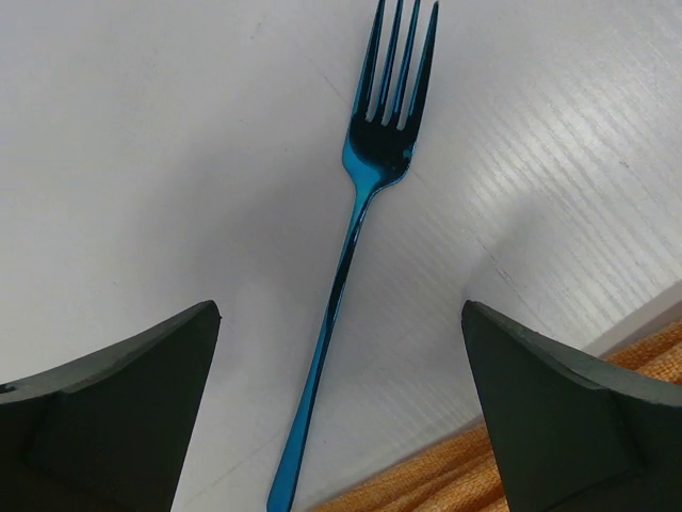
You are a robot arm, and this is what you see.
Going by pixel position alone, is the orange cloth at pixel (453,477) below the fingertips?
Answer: yes
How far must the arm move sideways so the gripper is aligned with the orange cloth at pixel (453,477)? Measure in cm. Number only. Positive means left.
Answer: -4.4
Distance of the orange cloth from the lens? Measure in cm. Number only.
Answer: 16.1
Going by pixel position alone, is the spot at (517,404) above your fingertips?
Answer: no
